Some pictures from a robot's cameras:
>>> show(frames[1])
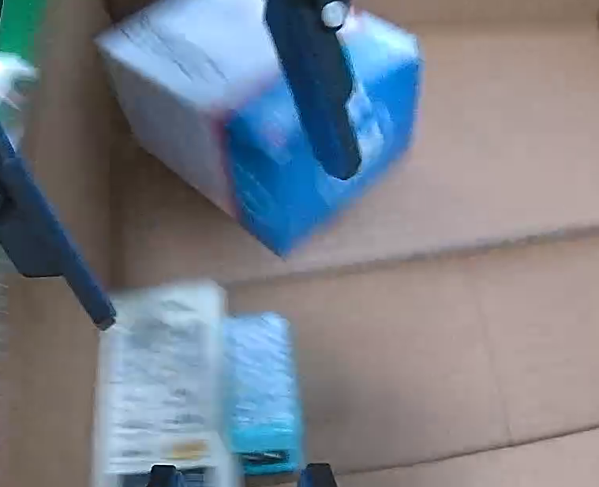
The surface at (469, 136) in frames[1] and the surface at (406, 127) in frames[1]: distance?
4.4 centimeters
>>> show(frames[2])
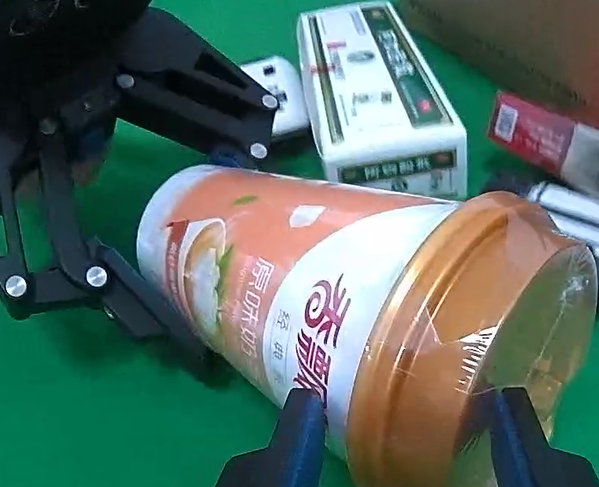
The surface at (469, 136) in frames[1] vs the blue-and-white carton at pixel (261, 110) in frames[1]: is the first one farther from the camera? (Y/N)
Y
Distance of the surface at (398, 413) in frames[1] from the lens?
21.1 centimeters
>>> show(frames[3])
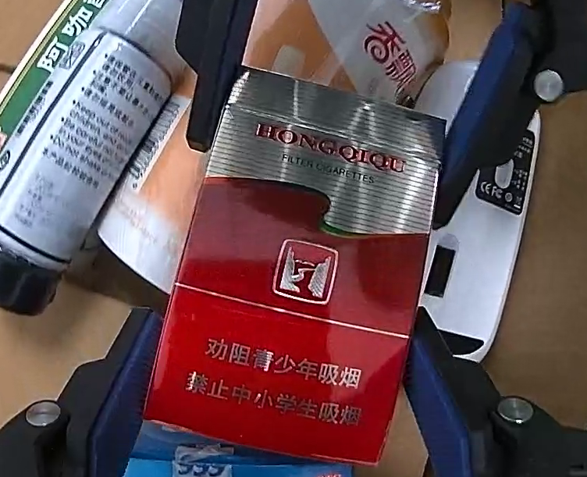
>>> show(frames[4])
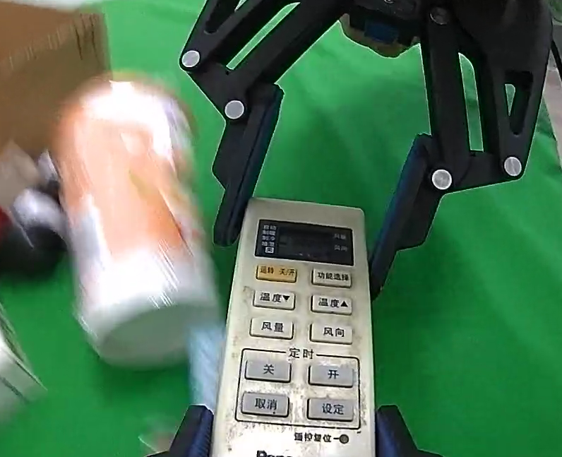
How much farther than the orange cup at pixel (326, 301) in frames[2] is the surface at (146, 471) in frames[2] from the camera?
7.7 centimeters
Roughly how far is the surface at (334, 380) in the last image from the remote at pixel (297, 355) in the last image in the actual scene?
1.1 centimeters
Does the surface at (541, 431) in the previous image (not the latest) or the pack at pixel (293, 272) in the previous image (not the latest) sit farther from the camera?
the pack at pixel (293, 272) in the previous image (not the latest)
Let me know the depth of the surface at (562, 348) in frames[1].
22.2 centimeters
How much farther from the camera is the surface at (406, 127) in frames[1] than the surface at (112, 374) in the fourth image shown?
7.2 centimeters
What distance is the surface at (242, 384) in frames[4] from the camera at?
11.4 centimeters
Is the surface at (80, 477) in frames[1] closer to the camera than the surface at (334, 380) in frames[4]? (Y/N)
N
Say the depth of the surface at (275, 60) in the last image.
15.4 centimeters
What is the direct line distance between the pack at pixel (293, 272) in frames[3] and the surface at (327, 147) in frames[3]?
3.0 centimeters
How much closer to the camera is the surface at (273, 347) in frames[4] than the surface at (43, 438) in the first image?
2.5 centimeters
